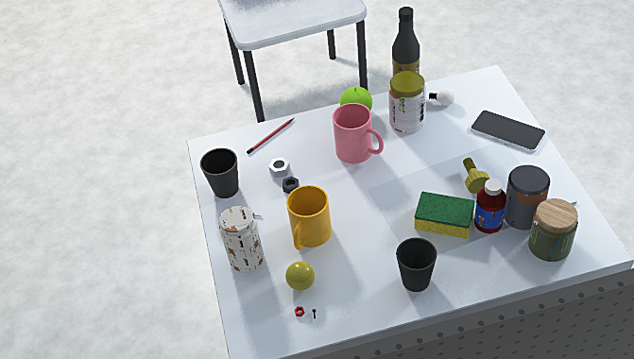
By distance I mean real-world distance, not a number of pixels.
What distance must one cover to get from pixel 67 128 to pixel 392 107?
5.423 ft

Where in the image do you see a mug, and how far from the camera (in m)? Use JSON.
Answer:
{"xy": [309, 226], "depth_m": 1.345}

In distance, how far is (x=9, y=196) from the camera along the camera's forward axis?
254.0cm

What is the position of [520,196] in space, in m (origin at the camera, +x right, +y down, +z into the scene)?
(0.368, 0.030, 1.307)

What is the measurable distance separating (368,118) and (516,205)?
36.0cm

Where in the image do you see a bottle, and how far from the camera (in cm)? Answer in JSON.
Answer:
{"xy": [490, 207], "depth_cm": 132.1}

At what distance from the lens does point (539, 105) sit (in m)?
2.609

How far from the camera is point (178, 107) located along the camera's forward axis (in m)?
2.784

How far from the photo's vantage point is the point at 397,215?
1426 mm

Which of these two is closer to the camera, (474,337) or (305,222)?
(474,337)

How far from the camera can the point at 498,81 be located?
1.666 meters

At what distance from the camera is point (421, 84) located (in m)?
1.505

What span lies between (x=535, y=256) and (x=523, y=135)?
31.1 centimetres

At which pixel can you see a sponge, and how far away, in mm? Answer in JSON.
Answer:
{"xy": [444, 214], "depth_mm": 1367}

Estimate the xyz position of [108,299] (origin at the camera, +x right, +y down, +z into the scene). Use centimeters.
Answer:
(-63.9, 36.9, 220.5)

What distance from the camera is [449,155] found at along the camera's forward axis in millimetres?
1524

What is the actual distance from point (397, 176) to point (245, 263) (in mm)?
376

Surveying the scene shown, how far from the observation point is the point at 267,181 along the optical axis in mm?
1520

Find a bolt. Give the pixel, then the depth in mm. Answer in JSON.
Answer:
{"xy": [474, 177], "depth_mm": 1417}

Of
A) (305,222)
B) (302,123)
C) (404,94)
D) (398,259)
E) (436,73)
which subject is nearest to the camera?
(398,259)

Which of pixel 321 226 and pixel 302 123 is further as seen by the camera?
pixel 302 123
